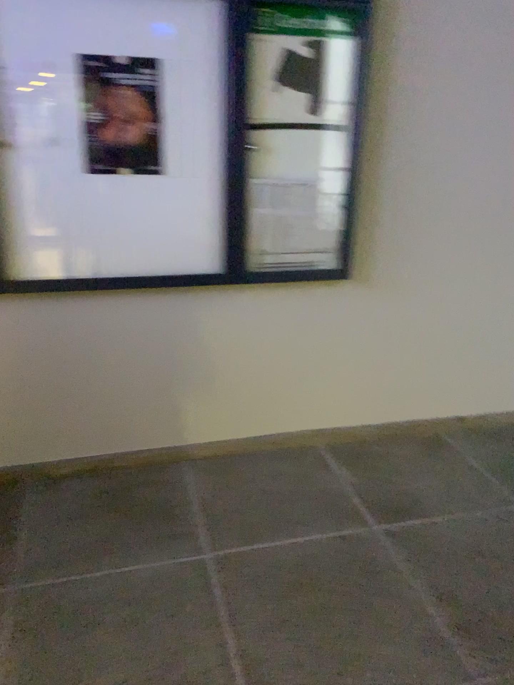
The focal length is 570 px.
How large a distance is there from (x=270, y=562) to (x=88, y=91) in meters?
1.86

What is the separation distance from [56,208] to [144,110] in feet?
1.68

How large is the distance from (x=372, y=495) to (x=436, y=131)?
5.36ft

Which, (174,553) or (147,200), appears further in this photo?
(147,200)

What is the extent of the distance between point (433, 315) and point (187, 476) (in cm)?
144

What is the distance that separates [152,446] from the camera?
268cm

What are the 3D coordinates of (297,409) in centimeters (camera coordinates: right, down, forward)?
(21, 37, 283)

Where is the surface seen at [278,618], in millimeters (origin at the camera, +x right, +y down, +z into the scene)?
(73, 923, 1846)

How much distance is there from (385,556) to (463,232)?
1546mm

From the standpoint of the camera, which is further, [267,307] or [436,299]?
[436,299]

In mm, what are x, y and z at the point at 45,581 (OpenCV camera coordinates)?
(-732, 855, 1971)

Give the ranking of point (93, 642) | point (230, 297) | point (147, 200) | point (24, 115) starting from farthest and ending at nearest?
point (230, 297)
point (147, 200)
point (24, 115)
point (93, 642)

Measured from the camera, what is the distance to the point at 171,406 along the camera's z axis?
2.64 metres

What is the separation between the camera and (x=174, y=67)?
2.14 meters

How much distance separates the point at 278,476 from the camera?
8.53ft

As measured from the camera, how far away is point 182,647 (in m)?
1.73

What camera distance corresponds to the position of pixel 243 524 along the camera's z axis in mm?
2275

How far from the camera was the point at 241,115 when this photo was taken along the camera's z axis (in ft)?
7.46

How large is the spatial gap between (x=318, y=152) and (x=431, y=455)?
1.54m

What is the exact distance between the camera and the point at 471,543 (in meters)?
2.19

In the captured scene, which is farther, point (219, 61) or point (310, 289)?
point (310, 289)

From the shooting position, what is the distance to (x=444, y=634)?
1.79m

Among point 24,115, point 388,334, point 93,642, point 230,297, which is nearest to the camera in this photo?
point 93,642
